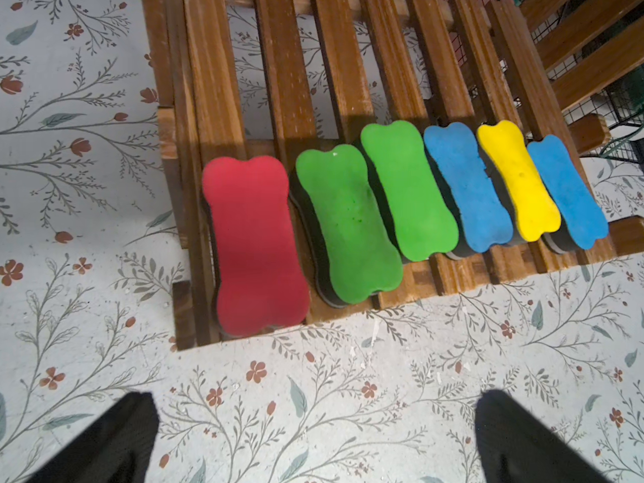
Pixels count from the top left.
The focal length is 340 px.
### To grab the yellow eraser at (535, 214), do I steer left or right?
Right.

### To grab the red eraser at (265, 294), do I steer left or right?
Left.

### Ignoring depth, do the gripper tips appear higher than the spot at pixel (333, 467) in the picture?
Yes.

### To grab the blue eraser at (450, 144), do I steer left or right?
Right.

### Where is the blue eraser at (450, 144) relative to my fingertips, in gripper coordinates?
0.079 m right, then 0.035 m up, then 0.125 m forward.

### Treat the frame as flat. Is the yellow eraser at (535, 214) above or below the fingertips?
Above.

